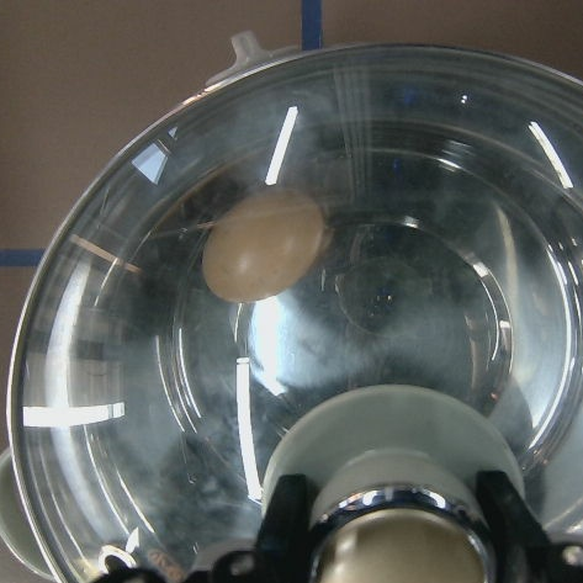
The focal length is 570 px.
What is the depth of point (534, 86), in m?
0.170
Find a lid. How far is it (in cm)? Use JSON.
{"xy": [456, 222], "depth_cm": 23.8}
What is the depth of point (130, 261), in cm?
18.7
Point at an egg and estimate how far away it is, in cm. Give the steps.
Pixel: (261, 247)
Edges: (211, 289), (314, 203)
Size in the image = √((314 − 211)² + (289 − 203)²) = 134 px
Real size ≈ 5.2 cm
Depth = focal length × real size / size in the image = 570 × 5.2 / 134 = 22.1 cm
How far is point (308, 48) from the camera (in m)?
0.286
